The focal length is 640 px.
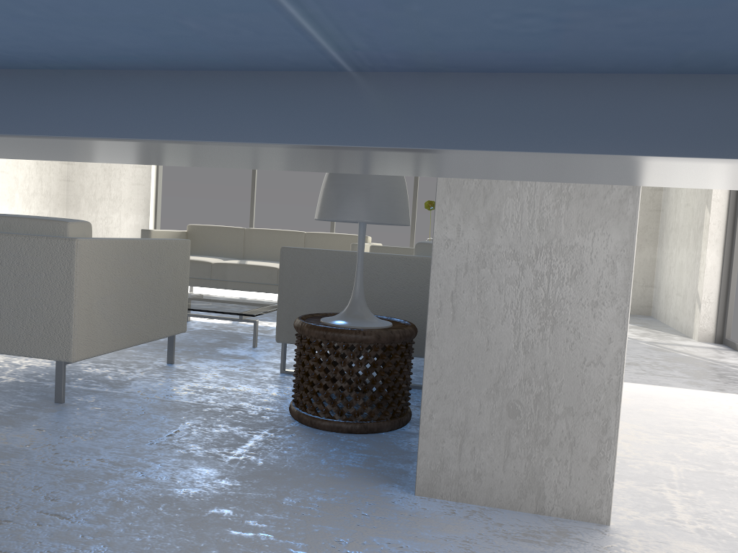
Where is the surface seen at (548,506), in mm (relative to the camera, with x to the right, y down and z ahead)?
(447, 575, 1597)

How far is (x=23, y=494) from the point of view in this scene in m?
1.53

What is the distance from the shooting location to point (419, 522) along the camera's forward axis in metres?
1.52

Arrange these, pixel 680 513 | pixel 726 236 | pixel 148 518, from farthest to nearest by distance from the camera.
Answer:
pixel 726 236 → pixel 680 513 → pixel 148 518

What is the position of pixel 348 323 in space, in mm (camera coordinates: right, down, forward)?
(-72, 165, 2235)

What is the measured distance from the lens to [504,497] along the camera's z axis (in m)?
1.62

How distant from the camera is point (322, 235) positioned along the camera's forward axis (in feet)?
18.2

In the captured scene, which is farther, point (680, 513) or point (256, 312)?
point (256, 312)

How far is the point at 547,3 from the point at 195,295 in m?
4.22

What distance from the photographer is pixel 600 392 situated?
61.2 inches

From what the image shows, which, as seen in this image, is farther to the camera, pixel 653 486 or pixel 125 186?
pixel 125 186

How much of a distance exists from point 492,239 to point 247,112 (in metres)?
1.33

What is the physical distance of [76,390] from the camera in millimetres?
2464

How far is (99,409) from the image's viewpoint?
7.36 ft

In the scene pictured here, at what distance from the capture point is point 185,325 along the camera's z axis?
2998 millimetres

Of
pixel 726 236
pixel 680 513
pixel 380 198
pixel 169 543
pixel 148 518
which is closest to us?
pixel 169 543

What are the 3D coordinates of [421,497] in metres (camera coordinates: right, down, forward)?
(0.14, 0.58, 1.66)

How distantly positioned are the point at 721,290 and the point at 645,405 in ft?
8.50

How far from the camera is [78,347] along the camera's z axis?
2.26 metres

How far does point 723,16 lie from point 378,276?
8.49 ft

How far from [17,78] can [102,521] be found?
1.32 meters

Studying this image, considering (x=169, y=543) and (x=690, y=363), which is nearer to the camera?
(x=169, y=543)

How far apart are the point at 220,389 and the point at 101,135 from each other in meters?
2.38
